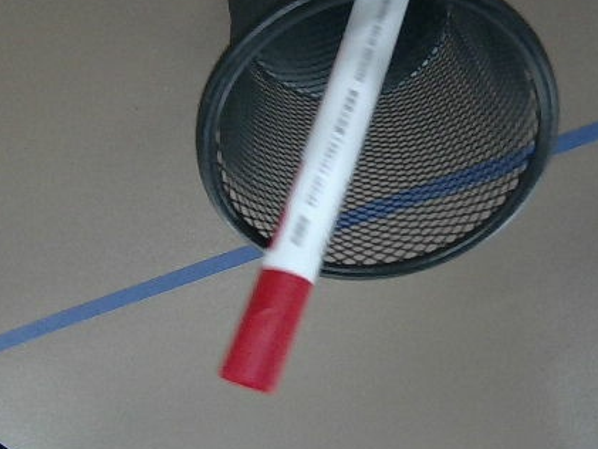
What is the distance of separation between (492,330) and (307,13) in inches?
10.60

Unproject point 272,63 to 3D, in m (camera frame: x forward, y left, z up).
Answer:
(0.248, 0.010, 0.060)

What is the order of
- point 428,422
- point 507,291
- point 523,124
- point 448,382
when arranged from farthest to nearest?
point 428,422 > point 448,382 > point 507,291 > point 523,124

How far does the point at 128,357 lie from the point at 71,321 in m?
0.038

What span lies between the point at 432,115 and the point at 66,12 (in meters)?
0.134

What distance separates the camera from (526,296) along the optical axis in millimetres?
346

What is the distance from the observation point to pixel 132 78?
0.258m

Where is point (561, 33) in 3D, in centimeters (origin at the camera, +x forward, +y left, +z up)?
(25.0, -10.2, 7.4)

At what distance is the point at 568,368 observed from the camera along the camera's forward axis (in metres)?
0.390

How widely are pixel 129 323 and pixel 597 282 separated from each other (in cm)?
24.7

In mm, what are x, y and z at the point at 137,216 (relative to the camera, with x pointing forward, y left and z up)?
(300, 72, 3)

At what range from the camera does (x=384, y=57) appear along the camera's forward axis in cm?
16.5

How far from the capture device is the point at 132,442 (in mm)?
417

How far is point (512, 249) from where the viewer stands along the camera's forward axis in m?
0.323

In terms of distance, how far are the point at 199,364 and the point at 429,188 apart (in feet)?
0.681

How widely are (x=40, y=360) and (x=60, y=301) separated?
1.92 inches

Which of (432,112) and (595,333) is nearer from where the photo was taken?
(432,112)

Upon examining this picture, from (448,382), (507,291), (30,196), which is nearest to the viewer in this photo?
(30,196)

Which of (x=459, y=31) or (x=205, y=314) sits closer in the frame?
(x=459, y=31)

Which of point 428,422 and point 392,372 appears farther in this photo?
point 428,422

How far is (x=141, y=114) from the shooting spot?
26.7 cm

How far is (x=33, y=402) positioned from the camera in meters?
0.386

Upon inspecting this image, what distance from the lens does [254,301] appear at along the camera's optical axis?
0.154 meters
